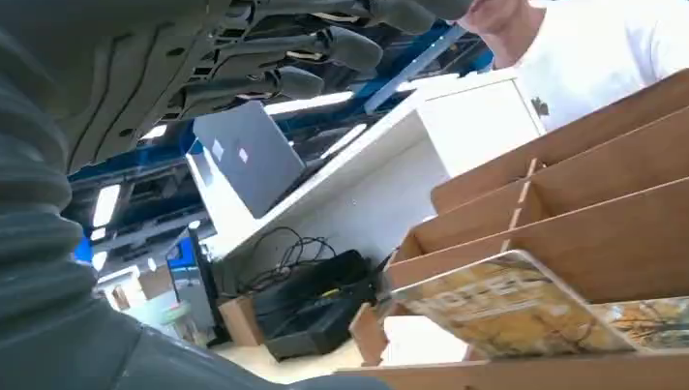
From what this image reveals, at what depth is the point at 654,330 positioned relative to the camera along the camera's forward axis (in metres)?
0.14

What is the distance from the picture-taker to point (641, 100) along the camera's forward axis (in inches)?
7.99

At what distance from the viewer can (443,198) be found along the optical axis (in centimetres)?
31.8

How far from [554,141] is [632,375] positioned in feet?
0.56

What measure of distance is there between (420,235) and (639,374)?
0.691 feet

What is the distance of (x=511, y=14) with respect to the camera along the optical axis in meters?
0.74

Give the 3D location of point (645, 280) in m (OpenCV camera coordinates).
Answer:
(0.116, 0.033, 0.150)

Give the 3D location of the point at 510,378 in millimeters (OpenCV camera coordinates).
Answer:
(54, 59, 128)

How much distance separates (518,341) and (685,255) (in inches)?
2.93

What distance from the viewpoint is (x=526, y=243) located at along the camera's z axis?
18.8 cm

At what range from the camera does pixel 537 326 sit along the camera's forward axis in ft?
0.37

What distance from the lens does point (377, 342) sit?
0.25 m

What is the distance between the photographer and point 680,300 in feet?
0.46

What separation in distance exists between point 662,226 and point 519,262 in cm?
8.1

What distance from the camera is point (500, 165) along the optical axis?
272mm

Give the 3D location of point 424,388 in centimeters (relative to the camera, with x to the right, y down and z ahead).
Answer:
(3.3, 8.0, 16.7)

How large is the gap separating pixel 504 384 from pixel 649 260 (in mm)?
75
